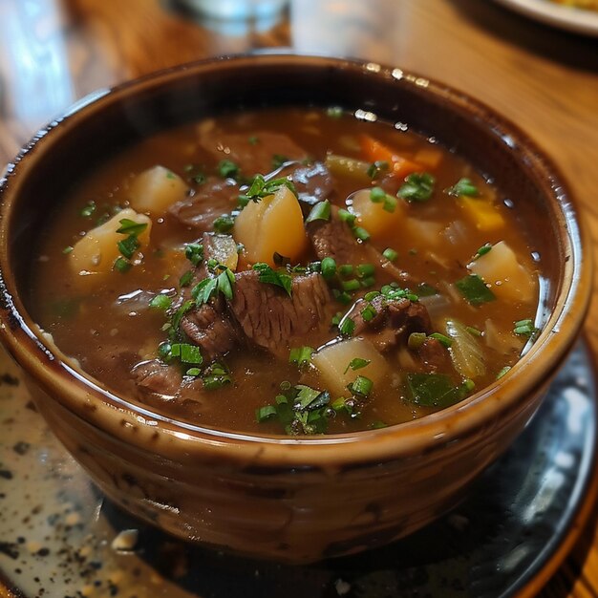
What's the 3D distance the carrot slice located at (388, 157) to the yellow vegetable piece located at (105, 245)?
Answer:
roughly 87mm
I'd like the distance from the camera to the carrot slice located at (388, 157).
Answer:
roughly 313mm
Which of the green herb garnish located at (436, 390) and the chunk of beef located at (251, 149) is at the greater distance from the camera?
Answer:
the chunk of beef
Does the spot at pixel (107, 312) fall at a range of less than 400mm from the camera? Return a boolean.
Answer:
true
